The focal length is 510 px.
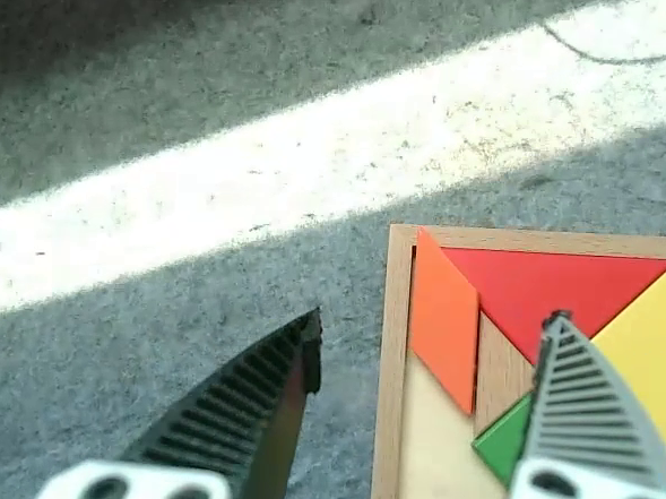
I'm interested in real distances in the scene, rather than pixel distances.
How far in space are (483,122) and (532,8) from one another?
0.211ft

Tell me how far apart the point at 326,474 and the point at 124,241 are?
140mm

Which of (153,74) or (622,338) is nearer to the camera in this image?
(622,338)

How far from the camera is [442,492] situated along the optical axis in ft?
0.646

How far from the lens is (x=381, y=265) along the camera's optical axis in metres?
0.224

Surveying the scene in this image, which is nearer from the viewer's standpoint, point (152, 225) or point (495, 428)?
point (495, 428)

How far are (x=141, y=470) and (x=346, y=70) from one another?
214 mm

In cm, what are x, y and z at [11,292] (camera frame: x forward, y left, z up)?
(24.7, 15.3, -2.0)

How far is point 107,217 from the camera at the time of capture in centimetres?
24.9

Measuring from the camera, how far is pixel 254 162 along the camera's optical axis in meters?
0.245

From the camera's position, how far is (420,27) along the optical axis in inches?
9.86

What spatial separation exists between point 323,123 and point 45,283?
0.500ft

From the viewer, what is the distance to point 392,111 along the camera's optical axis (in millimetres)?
241

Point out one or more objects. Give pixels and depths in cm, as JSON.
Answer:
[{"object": "orange parallelogram", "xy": [443, 320], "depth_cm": 20.5}]

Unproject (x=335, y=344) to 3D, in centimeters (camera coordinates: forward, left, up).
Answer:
(21.8, -0.1, -4.1)

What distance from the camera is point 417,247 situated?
214 mm

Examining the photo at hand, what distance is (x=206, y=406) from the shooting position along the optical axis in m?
0.094

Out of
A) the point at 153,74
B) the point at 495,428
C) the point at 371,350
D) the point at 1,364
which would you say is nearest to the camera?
the point at 495,428
